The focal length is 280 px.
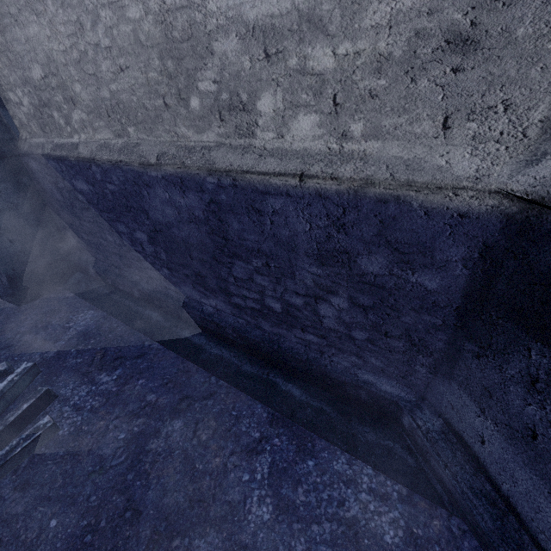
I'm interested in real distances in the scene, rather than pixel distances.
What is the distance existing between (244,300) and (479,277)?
2240mm

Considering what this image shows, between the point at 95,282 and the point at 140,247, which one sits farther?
the point at 95,282

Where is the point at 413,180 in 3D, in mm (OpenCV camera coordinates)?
(811, -558, 1616)

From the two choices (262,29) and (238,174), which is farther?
(238,174)

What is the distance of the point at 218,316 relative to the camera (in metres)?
3.66

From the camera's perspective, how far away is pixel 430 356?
221cm

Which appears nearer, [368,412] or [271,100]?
[271,100]

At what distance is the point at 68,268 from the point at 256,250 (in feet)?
15.6

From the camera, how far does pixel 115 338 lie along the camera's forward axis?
4.09 m

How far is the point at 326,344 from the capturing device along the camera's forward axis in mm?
2852

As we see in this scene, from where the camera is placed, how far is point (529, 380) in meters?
1.51

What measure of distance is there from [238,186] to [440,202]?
146 cm

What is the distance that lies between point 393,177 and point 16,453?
4106mm

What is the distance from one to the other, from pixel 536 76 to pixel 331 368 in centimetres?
258

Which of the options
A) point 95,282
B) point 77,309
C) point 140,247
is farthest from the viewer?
point 95,282

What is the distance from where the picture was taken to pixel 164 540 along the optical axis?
222 cm

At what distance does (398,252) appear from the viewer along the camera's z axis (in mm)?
1840

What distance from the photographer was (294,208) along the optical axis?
210cm

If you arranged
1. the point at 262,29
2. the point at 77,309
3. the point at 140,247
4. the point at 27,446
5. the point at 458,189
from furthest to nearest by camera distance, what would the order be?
the point at 77,309 > the point at 140,247 > the point at 27,446 > the point at 262,29 > the point at 458,189

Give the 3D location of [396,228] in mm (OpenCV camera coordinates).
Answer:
(771, -299, 1756)

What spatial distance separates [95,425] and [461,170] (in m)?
4.03

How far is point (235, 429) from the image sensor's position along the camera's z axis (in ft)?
9.53

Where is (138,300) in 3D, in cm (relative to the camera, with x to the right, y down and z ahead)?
(-230, 43, 462)
